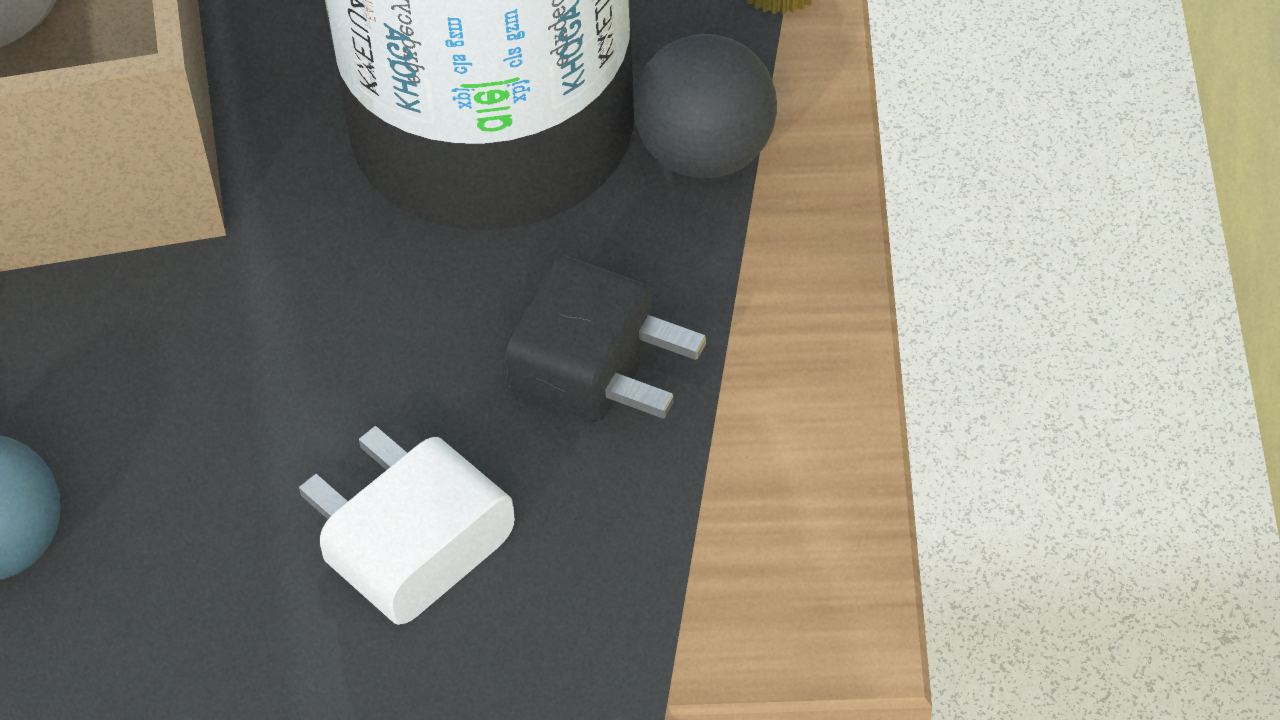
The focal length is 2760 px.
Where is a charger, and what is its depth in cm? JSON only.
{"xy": [411, 524], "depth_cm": 73.6}
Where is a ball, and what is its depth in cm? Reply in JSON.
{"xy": [705, 106], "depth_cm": 79.9}
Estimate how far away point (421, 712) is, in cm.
72.9
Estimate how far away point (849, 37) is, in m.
0.864
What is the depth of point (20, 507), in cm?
73.2
